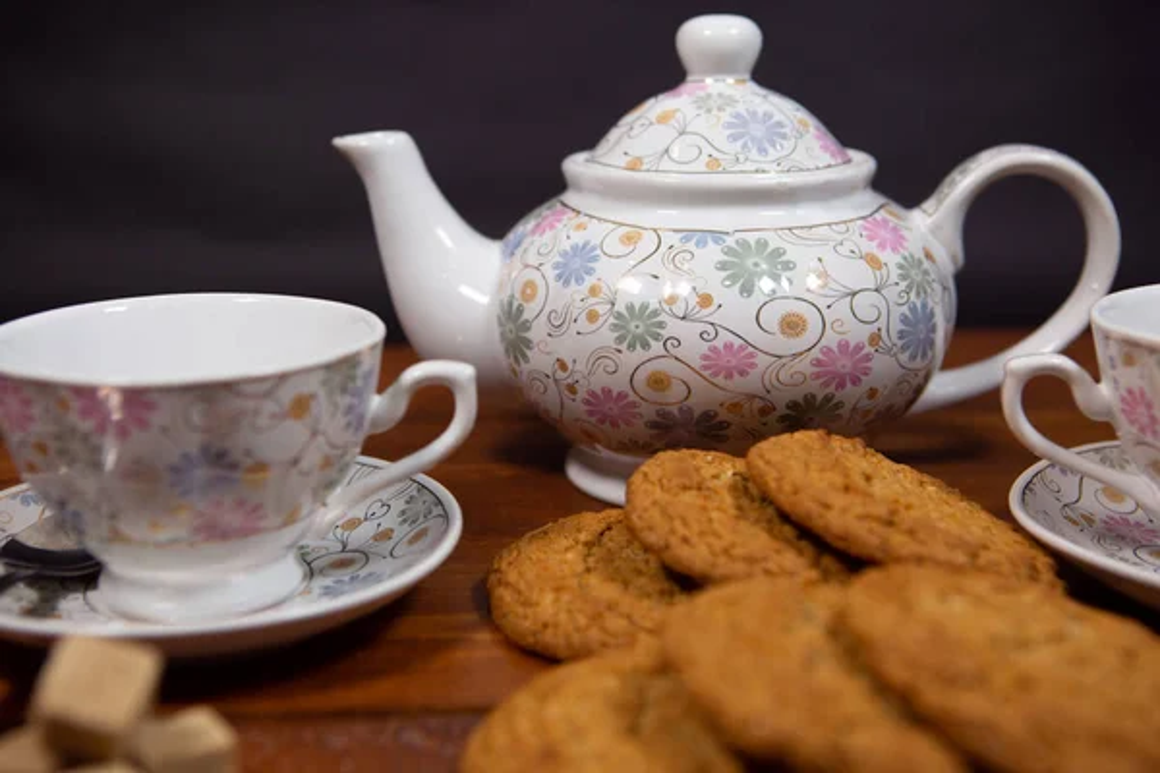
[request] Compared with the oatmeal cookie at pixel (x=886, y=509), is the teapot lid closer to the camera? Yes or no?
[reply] No
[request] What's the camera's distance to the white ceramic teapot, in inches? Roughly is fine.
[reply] Approx. 24 inches
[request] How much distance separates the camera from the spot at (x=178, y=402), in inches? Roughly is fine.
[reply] Approx. 20 inches
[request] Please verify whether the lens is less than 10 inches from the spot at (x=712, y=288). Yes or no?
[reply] No
